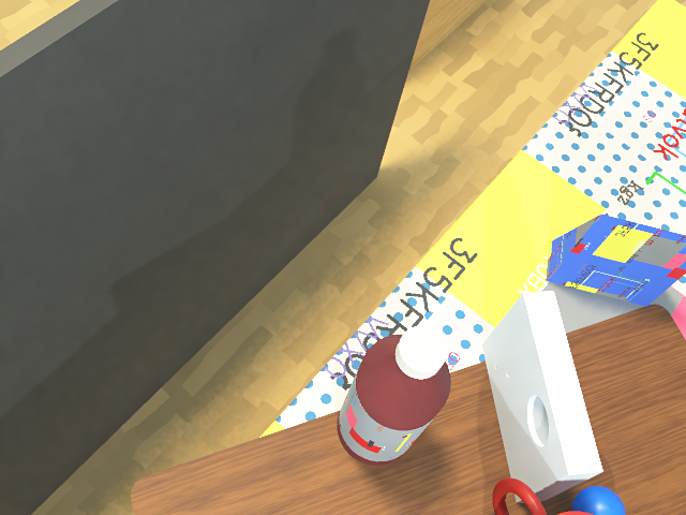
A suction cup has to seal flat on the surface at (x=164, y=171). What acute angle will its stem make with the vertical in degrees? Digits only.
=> 90
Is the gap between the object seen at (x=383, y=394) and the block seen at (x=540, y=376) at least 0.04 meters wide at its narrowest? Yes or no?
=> yes
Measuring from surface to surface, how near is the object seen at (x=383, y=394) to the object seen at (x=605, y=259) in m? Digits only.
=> 0.19
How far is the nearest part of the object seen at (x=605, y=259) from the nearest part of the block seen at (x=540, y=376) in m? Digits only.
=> 0.08
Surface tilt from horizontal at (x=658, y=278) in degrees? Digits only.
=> 90
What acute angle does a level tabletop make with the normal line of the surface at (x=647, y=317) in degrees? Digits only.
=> 90
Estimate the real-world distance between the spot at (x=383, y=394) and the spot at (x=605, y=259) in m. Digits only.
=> 0.27
